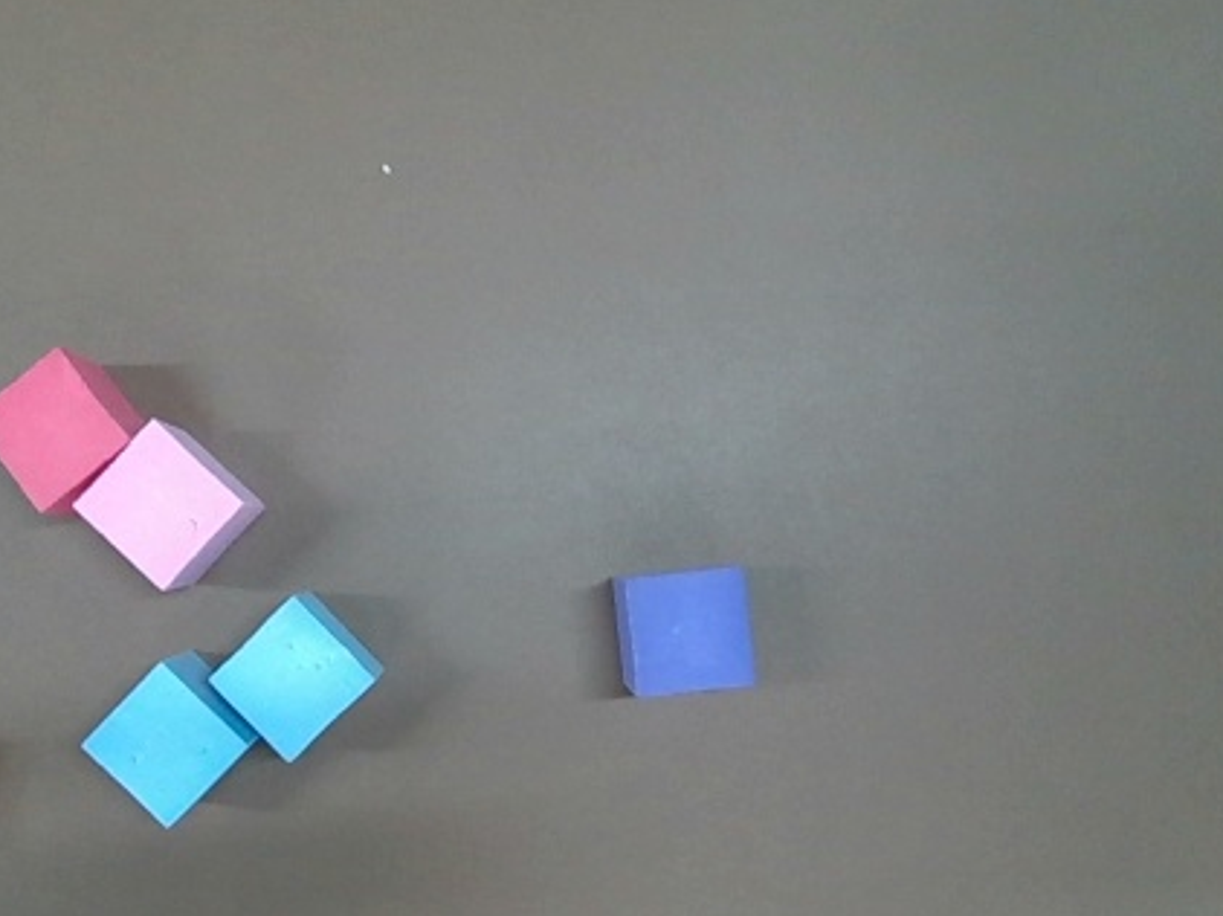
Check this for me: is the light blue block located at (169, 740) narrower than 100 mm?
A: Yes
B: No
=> A
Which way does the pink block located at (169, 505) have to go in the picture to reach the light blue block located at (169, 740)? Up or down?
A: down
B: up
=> A
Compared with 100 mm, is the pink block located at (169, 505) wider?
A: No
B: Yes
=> A
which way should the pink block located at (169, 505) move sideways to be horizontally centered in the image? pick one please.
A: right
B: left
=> A
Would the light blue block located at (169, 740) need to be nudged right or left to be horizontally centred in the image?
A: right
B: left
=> A
